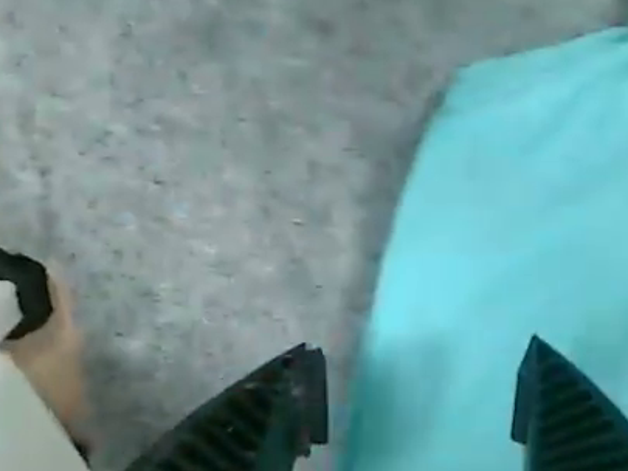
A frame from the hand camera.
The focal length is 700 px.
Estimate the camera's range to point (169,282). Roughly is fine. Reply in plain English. Point (169,282) sits 16 centimeters from the camera.
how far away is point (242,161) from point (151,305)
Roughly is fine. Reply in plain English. The estimated distance from point (242,161) to point (151,305) is 4 centimeters.
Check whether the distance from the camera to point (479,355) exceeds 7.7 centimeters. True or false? True.
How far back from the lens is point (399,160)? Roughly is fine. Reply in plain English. The depth of point (399,160) is 15 centimeters.
